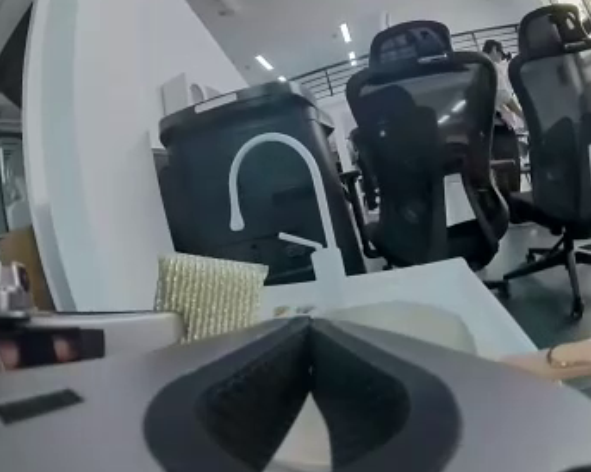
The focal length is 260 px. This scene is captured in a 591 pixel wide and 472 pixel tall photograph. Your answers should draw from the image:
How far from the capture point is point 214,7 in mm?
3941

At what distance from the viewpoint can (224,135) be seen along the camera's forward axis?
2.326 feet

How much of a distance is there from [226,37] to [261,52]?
83.7 cm

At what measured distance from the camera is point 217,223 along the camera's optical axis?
0.764m

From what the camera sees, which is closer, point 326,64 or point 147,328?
point 147,328

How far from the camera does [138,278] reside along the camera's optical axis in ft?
2.018

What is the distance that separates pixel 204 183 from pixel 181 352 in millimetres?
740

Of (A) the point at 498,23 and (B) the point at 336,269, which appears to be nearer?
(B) the point at 336,269

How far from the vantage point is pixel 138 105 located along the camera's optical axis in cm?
64.5

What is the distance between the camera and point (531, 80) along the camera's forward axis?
1.901 feet

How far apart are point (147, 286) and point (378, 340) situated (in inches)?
27.22

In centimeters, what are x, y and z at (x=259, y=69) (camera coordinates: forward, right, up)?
(513.9, -88.6, 372.2)

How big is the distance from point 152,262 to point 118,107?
42.5 cm

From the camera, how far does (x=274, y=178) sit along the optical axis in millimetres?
713

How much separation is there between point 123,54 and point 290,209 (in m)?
0.678

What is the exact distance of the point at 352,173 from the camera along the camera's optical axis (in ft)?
3.237

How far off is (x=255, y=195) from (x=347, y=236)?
0.298m

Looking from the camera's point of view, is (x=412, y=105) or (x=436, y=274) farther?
(x=412, y=105)

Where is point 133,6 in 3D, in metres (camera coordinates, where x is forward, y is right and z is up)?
(0.583, -0.558, 0.722)

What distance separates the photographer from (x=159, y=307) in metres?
0.189

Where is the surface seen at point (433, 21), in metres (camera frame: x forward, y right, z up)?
(0.572, 0.423, 0.656)

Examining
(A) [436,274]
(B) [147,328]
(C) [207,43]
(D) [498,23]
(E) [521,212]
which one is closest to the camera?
(B) [147,328]

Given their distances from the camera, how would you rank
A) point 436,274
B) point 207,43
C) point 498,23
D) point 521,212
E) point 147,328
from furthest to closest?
point 498,23, point 207,43, point 521,212, point 436,274, point 147,328
